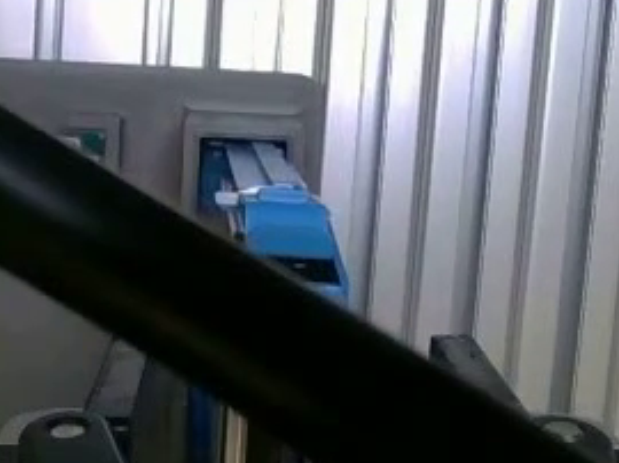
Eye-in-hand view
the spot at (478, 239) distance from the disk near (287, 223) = 18.8 centimetres
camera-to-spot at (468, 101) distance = 33.3 centimetres
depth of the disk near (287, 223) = 16.8 centimetres
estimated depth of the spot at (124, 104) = 31.2 centimetres
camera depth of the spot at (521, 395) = 35.9 centimetres
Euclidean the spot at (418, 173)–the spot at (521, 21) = 6.7 centimetres
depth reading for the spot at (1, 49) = 31.0 centimetres
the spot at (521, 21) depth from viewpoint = 33.0 centimetres
